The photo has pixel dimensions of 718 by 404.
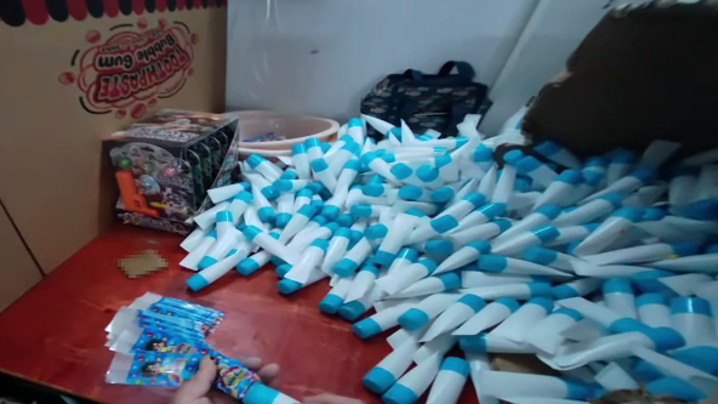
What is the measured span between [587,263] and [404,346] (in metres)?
0.277

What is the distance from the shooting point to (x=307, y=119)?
0.945 meters

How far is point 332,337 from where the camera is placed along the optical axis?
1.546 ft

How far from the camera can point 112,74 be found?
52.0cm

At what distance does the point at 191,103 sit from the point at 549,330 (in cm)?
78.3

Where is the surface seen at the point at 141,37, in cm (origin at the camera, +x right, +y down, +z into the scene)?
(-33.5, -33.9, 57.9)

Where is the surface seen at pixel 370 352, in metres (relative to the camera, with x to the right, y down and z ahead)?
(0.015, 0.245, 0.465)

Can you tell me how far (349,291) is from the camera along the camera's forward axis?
52.3 centimetres

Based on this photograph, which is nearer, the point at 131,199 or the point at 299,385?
the point at 299,385

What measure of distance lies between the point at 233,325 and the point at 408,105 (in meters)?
0.648

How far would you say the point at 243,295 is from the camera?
50.6 centimetres

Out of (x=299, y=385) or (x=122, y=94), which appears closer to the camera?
(x=299, y=385)

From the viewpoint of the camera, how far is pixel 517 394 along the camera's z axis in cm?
39.9

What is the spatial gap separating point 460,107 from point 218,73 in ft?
1.770

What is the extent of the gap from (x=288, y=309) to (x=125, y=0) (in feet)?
2.010

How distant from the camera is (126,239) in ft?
1.858

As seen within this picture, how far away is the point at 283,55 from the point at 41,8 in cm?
55.2

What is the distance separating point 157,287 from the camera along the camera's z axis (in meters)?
0.475

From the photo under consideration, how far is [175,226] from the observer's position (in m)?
0.599

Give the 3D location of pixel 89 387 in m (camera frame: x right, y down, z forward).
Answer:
(-0.280, 0.264, 0.317)
